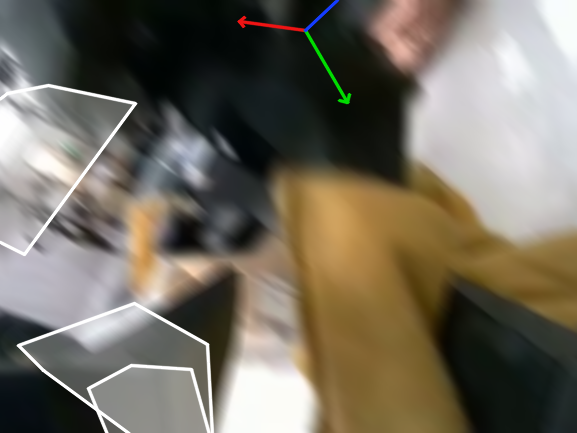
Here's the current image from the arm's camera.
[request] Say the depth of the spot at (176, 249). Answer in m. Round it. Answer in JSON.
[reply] {"estimate_m": 0.17}
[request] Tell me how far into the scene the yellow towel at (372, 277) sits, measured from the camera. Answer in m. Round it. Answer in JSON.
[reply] {"estimate_m": 0.09}
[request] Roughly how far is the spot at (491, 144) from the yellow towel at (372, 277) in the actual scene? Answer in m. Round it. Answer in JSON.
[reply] {"estimate_m": 0.24}
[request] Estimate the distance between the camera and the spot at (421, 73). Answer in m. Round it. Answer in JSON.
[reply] {"estimate_m": 0.39}
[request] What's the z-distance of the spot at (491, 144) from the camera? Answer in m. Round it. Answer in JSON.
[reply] {"estimate_m": 0.28}
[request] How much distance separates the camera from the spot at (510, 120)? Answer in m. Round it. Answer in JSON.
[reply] {"estimate_m": 0.28}
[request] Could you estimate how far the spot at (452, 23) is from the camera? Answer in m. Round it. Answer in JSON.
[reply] {"estimate_m": 0.39}
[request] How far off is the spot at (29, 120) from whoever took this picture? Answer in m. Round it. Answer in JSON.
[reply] {"estimate_m": 4.18}
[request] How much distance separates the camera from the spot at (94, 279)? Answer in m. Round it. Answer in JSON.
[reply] {"estimate_m": 4.49}
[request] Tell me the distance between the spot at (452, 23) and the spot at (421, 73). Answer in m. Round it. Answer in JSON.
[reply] {"estimate_m": 0.06}
